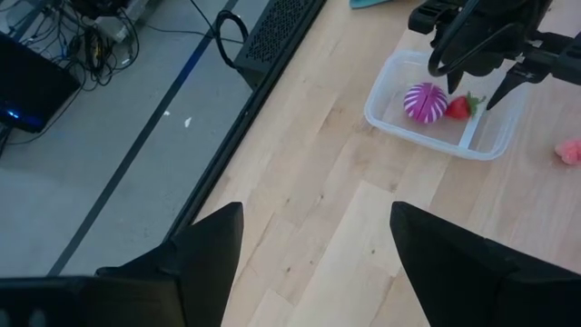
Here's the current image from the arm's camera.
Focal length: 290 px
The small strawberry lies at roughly 38 centimetres from the camera.
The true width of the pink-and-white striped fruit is 5 centimetres.
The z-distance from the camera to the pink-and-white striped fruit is 39 centimetres.
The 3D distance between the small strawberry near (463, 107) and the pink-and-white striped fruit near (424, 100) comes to 5 centimetres.
